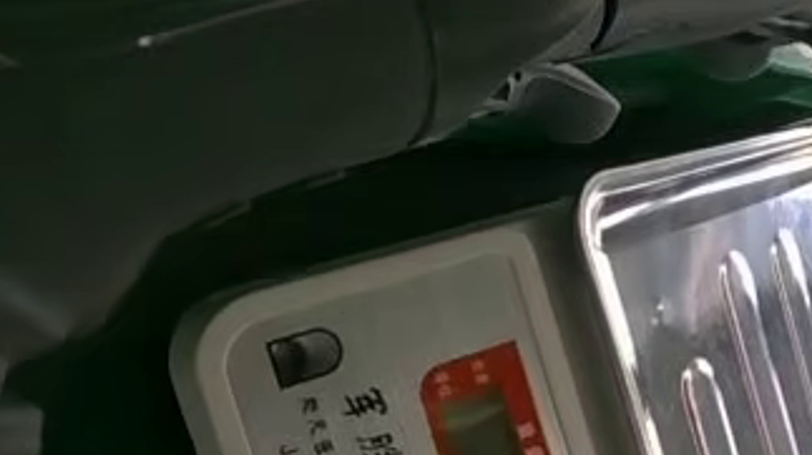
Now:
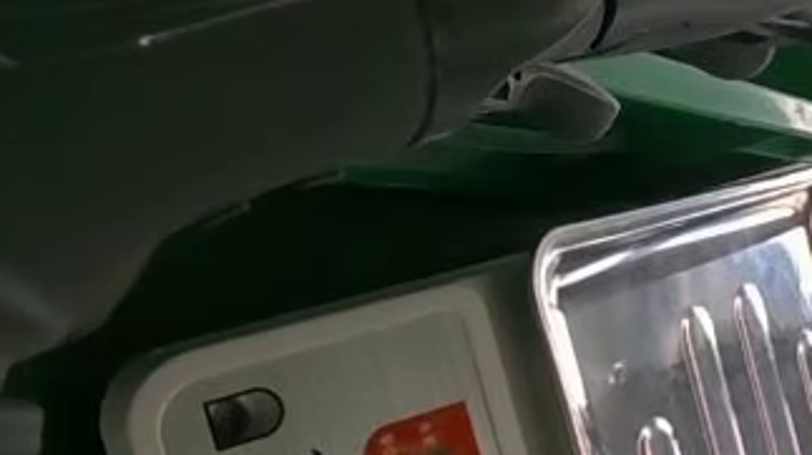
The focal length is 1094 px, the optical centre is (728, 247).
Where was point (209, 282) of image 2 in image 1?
[263, 231]
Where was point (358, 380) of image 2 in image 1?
[412, 321]
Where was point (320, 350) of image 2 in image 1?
[376, 292]
